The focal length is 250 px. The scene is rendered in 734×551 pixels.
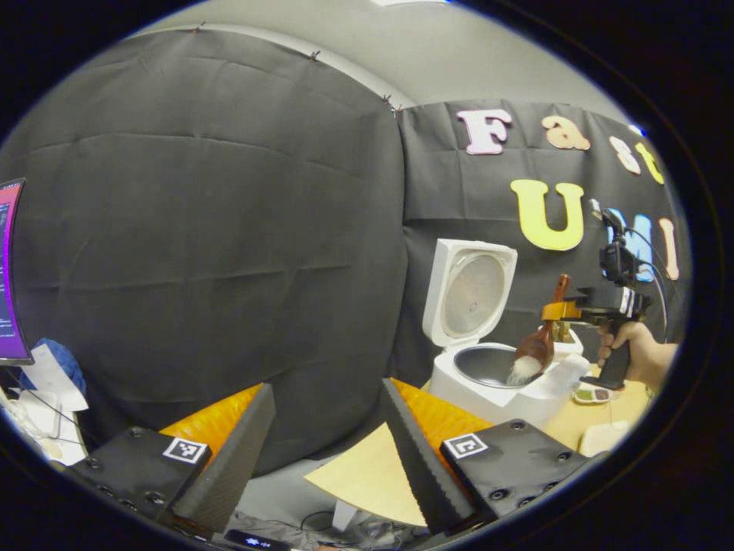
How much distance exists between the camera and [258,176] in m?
0.583

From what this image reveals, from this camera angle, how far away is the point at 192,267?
48.2 centimetres

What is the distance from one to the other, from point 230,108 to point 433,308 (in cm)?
80.9

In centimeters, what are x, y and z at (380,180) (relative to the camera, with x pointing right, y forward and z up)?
(7.7, 106.1, 49.5)

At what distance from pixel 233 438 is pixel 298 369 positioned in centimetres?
81.4

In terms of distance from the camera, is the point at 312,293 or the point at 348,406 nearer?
the point at 312,293

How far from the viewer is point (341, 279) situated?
921 millimetres

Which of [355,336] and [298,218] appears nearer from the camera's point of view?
[298,218]

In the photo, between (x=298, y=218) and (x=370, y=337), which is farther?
(x=370, y=337)

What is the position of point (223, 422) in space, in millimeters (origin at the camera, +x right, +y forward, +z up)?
(-65, 83, -83)

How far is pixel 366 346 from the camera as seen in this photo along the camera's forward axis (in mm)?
1050

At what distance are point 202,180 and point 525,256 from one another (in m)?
1.175

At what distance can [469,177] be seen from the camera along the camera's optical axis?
3.361 ft

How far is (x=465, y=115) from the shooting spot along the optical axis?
39.48 inches

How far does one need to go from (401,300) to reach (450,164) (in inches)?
32.14

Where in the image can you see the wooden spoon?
(537, 344)

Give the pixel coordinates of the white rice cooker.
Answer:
(496, 383)

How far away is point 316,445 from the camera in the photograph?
0.894 meters

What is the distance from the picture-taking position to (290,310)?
0.758m
